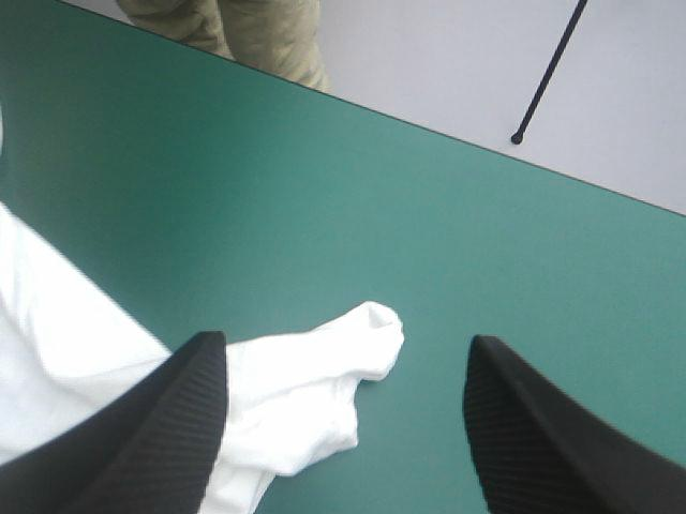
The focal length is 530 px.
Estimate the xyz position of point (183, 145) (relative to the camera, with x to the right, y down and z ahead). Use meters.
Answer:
(-0.142, -0.078, 0.477)

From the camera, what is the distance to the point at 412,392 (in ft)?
1.344

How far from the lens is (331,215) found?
46.7 centimetres

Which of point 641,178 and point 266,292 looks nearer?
point 266,292

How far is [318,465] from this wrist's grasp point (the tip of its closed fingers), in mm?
293

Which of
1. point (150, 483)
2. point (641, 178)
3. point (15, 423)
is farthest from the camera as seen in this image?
point (641, 178)

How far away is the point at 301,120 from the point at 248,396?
0.850 ft

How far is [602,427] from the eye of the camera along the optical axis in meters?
0.083

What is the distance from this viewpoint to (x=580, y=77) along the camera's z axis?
160.9 cm

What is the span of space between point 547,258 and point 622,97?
4.454 feet

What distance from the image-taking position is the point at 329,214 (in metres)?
0.467

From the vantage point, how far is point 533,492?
85 mm

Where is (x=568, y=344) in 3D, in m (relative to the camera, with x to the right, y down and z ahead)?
(0.190, 0.094, 0.448)

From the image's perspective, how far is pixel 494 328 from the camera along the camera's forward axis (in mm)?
442

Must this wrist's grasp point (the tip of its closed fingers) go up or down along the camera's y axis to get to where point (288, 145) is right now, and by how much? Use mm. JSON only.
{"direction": "up", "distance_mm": 113}

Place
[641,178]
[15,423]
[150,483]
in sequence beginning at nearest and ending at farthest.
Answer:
[150,483] < [15,423] < [641,178]

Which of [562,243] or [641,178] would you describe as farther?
[641,178]

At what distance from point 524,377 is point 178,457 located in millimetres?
62

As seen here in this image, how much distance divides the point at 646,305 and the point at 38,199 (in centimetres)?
52.8

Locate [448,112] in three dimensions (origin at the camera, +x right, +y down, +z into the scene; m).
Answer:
(0.307, -0.344, 1.528)

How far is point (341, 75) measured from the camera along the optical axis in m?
1.533

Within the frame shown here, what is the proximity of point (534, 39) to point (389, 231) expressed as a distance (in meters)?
1.463

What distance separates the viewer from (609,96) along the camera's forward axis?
5.215 feet

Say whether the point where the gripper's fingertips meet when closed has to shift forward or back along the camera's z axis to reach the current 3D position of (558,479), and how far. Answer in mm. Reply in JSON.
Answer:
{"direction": "back", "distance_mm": 47}

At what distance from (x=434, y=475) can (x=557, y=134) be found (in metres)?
1.341

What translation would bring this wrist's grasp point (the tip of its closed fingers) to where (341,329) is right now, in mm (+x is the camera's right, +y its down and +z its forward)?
(-2, 44, 292)
